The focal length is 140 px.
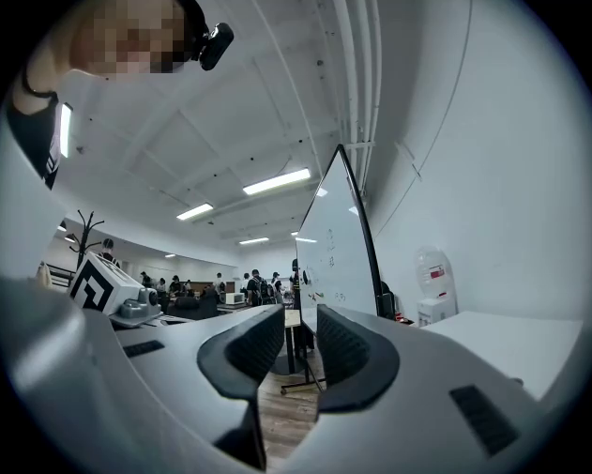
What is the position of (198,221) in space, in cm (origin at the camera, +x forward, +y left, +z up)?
(438.2, 340.7, 51.2)

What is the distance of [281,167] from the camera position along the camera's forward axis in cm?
293.1

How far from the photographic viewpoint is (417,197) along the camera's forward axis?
1.280 meters

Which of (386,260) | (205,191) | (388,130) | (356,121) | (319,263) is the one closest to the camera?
(319,263)

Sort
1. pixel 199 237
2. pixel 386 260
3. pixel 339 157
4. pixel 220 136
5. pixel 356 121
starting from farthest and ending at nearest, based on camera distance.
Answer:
1. pixel 199 237
2. pixel 386 260
3. pixel 220 136
4. pixel 356 121
5. pixel 339 157

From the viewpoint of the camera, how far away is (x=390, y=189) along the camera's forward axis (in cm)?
197.8

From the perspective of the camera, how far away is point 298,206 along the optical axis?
4.089 metres

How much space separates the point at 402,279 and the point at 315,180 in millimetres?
2704

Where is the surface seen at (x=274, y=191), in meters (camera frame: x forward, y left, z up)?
(3.465, 0.547, 1.140)

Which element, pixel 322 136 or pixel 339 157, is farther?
pixel 322 136

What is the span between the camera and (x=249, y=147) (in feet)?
7.847

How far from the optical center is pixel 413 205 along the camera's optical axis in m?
1.418

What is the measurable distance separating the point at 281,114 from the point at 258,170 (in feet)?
4.479

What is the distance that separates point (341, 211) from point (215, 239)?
5533 mm

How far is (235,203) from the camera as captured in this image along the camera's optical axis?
374.5 centimetres

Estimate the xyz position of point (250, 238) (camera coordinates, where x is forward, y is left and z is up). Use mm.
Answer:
(5183, 1726, -74)

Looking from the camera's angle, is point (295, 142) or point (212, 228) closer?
point (295, 142)

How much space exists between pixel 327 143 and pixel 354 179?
2.544 metres

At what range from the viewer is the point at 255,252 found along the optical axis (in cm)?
497.7

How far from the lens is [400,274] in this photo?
2.059 m

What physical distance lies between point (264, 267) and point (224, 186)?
9.485 feet

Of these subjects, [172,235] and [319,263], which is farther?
[172,235]

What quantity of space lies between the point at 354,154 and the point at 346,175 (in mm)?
1612
